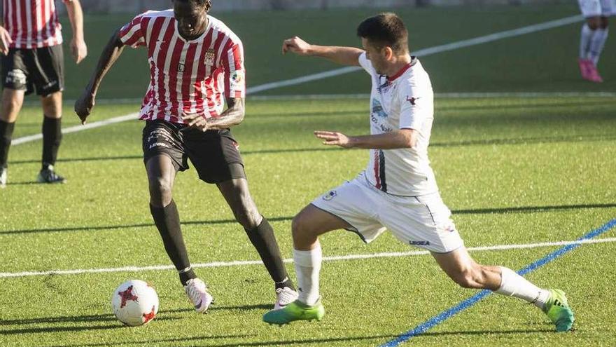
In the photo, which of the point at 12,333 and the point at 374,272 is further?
the point at 374,272

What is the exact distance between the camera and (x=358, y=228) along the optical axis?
448 inches

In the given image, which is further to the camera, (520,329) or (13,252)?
(13,252)

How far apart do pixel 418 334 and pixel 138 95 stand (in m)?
19.7

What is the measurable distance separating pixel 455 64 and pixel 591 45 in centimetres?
452

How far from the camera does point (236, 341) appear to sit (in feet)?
37.3

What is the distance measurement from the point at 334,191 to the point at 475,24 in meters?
32.8

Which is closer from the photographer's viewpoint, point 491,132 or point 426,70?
point 491,132

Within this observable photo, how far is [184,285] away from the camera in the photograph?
486 inches

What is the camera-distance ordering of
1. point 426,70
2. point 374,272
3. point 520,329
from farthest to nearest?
point 426,70
point 374,272
point 520,329

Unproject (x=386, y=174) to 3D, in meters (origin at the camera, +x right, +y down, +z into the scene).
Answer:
(0.41, 0.00, 11.07)

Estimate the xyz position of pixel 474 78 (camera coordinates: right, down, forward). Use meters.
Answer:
(2.51, -1.43, 32.12)

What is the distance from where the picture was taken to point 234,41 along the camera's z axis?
12.7 meters

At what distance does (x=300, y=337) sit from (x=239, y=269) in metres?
2.78

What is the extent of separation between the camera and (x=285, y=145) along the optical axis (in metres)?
23.2

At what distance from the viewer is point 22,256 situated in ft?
49.5

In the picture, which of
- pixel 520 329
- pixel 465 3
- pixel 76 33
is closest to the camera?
pixel 520 329

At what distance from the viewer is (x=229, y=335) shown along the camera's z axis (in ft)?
37.9

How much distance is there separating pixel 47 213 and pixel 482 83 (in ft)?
46.9

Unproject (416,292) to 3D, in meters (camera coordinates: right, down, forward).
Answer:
(0.66, 0.73, 12.96)

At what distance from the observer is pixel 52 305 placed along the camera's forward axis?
12.7 m

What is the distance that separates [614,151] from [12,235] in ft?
24.3

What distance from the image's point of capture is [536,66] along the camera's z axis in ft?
111
